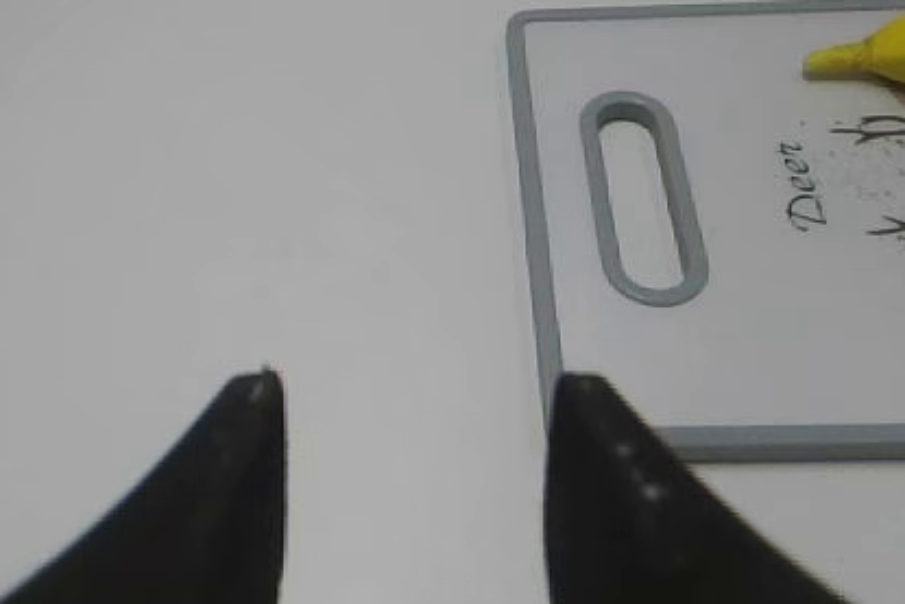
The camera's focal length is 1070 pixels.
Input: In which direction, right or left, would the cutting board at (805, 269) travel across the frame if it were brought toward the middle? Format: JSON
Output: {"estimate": "left"}
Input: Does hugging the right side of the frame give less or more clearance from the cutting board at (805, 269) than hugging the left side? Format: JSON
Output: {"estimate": "less"}
